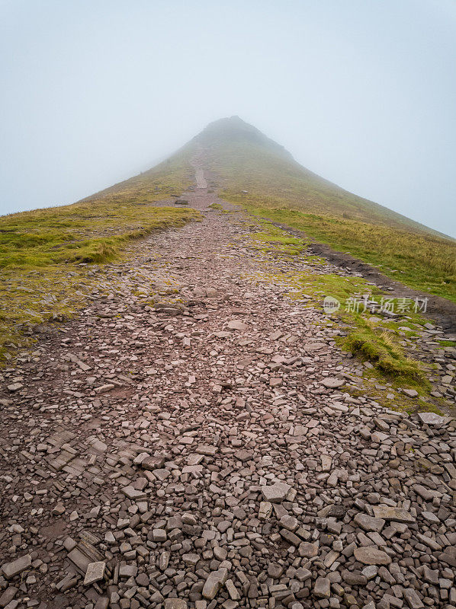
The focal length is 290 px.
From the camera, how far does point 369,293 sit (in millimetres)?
15641

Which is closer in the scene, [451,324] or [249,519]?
[249,519]

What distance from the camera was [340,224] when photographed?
39.6 metres

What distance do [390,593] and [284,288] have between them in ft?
42.3

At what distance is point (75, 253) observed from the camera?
19125 mm

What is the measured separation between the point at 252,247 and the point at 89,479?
21363mm

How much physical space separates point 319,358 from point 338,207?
68.3 metres

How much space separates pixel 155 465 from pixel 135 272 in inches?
513

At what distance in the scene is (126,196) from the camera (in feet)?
195

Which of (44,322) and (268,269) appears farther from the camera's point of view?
(268,269)

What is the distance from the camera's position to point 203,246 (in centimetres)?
2542

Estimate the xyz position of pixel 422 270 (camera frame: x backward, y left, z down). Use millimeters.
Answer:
(-19641, -13042, -2271)

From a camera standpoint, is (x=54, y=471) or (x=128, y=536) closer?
(x=128, y=536)

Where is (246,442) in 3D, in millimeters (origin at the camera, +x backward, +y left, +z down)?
(-7016, -447, 3309)

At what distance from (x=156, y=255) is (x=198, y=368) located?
14227 mm

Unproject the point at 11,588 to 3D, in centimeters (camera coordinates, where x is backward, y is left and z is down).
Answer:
(-425, 313, 413)

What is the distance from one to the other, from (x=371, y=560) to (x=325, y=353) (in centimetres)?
602

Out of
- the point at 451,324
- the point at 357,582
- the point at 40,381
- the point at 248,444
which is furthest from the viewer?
the point at 451,324

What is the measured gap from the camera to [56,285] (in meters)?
14.3

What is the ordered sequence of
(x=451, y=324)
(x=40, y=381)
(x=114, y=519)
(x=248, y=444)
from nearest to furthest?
(x=114, y=519) < (x=248, y=444) < (x=40, y=381) < (x=451, y=324)

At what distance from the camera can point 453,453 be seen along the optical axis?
250 inches

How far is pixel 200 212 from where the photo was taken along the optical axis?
1699 inches

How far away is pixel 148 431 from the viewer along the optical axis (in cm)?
726
